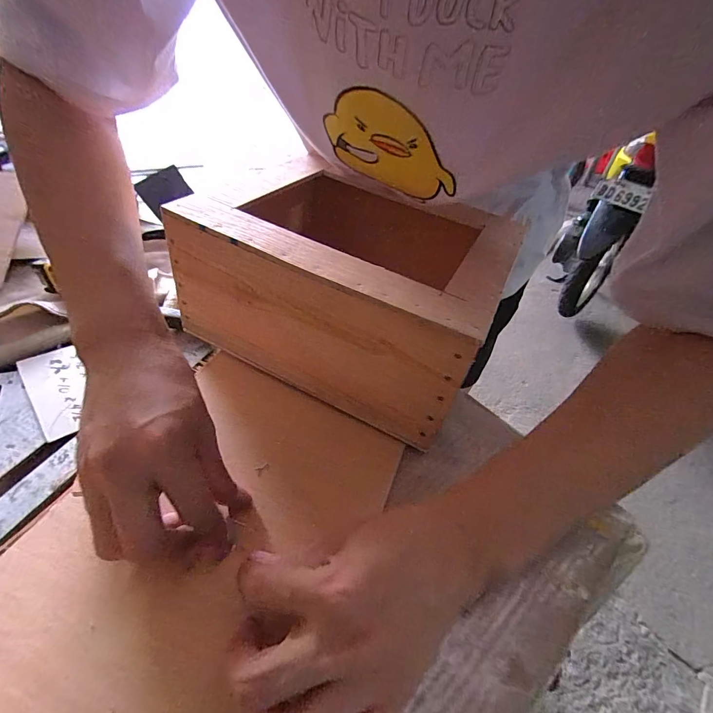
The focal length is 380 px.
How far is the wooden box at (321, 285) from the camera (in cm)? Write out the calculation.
Edges: (163, 206), (489, 327)
Actual span ≈ 34.1 cm
Span in pixels = √((489 − 163)² + (327 − 206)²) = 348 px
Depth = focal length × actual span / span in pixels = 380 × 34.1 / 348 = 37.2 cm
